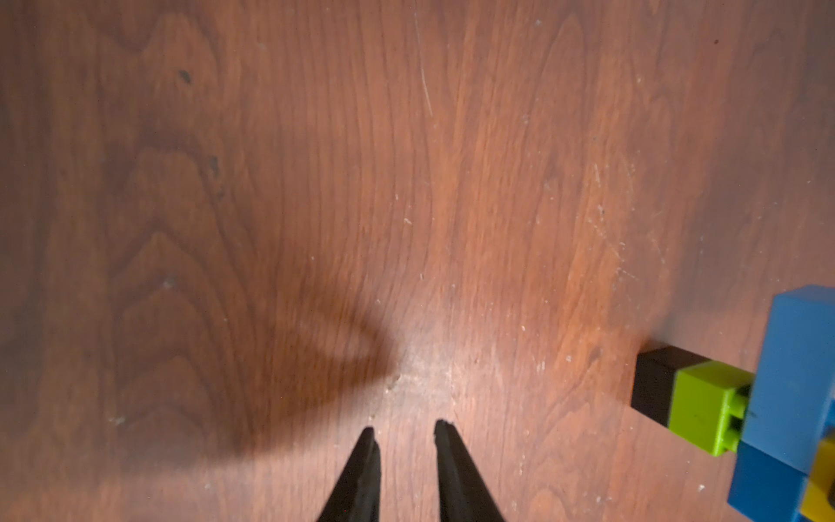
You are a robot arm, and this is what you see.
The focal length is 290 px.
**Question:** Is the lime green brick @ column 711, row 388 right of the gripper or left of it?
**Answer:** right

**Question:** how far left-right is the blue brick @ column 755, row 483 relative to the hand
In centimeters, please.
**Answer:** right: 14.9

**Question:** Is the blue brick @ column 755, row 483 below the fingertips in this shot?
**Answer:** yes

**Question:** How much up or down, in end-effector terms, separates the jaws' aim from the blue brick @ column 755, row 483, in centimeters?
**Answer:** down: 4.8

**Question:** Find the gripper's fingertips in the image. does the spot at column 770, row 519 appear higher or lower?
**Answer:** lower

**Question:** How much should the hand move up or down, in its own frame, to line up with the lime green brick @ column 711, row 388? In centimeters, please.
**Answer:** down: 2.3

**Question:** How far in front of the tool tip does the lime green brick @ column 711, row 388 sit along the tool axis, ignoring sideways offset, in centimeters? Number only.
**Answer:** 3.5

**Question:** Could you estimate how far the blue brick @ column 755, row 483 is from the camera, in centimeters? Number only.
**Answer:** 12.6

